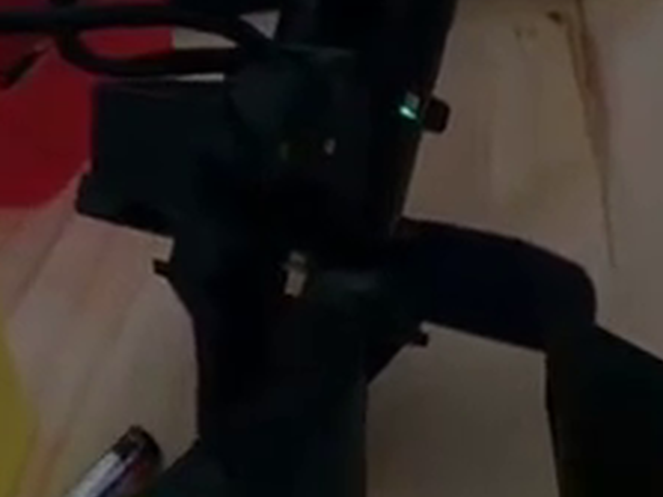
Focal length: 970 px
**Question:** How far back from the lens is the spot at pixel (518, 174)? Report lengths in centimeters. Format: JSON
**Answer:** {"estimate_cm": 43.3}

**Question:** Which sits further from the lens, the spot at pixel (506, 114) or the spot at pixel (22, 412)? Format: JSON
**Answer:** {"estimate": "spot at pixel (506, 114)"}

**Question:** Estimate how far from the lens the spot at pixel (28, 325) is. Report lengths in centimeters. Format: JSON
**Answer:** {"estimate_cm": 42.2}

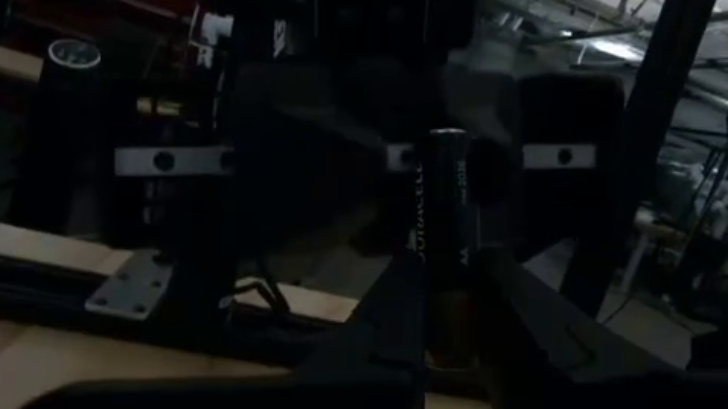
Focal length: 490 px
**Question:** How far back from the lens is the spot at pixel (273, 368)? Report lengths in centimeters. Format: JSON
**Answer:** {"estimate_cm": 45.2}

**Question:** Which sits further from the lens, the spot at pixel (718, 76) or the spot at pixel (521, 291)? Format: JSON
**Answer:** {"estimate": "spot at pixel (718, 76)"}

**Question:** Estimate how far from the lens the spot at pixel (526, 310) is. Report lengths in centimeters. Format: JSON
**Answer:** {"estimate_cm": 7.4}

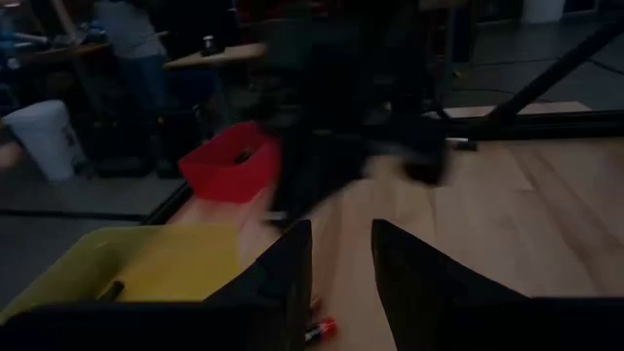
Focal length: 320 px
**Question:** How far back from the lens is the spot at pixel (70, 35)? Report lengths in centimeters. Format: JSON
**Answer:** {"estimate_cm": 322.0}

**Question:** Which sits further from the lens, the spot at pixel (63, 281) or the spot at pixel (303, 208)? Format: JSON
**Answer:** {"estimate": "spot at pixel (63, 281)"}

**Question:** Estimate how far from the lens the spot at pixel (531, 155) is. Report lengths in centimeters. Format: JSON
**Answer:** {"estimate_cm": 50.9}

